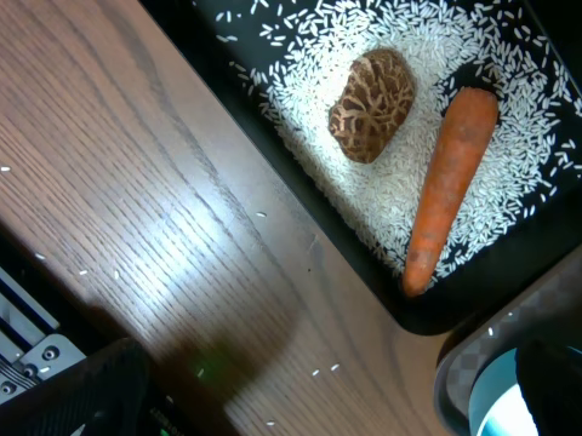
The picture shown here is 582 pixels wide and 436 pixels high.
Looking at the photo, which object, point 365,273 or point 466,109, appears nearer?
point 466,109

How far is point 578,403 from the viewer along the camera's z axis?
6.9cm

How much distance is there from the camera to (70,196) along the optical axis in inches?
10.77

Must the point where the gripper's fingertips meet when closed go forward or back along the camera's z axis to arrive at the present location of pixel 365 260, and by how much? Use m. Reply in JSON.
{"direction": "forward", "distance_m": 0.168}

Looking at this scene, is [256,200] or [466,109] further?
[256,200]

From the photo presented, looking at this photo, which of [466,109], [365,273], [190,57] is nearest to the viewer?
[466,109]

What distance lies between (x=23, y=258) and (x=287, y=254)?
7.06 inches

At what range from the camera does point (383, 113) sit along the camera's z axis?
0.717ft

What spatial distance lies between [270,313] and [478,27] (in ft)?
0.750

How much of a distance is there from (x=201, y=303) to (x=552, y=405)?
238 millimetres

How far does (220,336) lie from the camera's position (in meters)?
0.288

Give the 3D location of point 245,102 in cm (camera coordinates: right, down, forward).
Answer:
(-2.8, -7.2, 24.9)

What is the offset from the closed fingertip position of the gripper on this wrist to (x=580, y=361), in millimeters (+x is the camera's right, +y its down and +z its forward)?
(47, -6, -24)

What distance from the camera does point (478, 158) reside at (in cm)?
22.0

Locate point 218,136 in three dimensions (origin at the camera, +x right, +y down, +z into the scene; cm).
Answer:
(-4.5, -5.2, 25.5)

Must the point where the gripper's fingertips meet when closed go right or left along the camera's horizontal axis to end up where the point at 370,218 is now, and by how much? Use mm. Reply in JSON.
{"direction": "right", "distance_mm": 43}

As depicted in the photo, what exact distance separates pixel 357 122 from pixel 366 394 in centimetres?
19.9

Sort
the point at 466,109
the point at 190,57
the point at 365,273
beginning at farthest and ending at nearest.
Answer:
the point at 365,273
the point at 190,57
the point at 466,109

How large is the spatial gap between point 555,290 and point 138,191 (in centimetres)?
29.2

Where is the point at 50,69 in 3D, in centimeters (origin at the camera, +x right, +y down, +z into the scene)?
(-14.6, -9.1, 25.6)

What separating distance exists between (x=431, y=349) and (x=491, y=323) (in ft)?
0.153

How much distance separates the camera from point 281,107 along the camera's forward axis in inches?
9.72

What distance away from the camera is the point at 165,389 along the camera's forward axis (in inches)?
11.93

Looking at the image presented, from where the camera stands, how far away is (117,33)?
24.7 centimetres

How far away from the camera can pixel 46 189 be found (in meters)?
0.274

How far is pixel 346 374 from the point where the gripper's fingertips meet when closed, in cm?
21.1

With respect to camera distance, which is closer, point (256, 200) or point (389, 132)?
point (389, 132)
